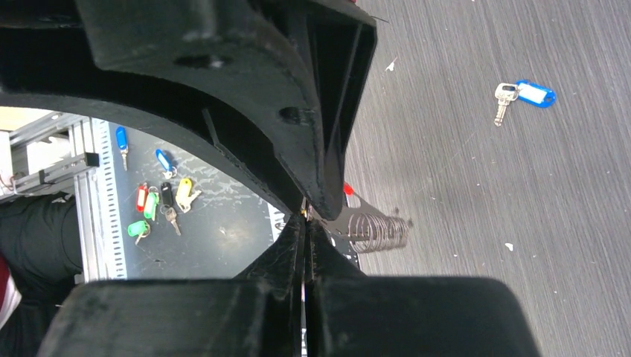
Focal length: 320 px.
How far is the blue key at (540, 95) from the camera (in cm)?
35.4
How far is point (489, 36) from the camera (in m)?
0.404
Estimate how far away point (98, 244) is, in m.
0.658
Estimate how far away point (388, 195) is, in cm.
44.6
